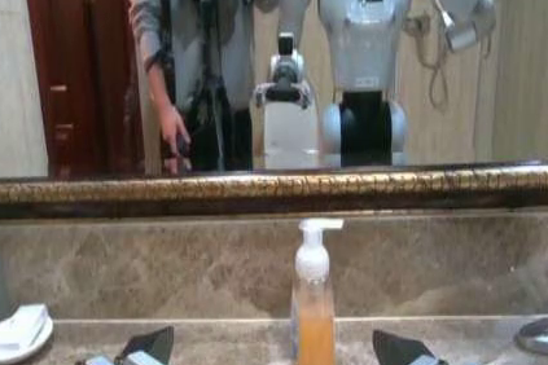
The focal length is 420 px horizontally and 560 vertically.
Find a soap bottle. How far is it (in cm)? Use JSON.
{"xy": [312, 299], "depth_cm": 41.8}
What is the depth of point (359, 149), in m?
1.037
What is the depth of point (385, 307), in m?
0.511
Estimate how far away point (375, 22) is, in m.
0.986
